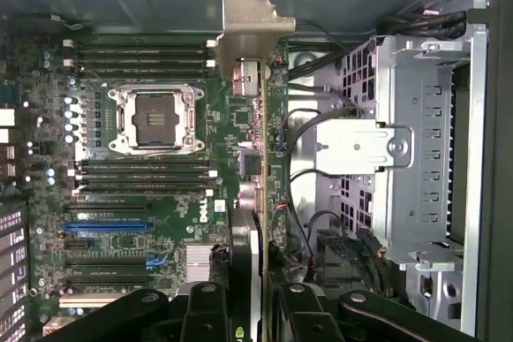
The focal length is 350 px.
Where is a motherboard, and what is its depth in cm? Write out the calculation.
Position in the image: (140, 148)
Opposite edges: (13, 183), (282, 183)
Size in the image = 282 − 13 = 269 px
Actual size ≈ 29.3 cm
Depth = focal length × actual size / size in the image = 350 × 29.3 / 269 = 38.1 cm
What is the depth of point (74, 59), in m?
0.360
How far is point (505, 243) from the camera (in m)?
0.243
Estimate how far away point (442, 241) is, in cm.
30.7
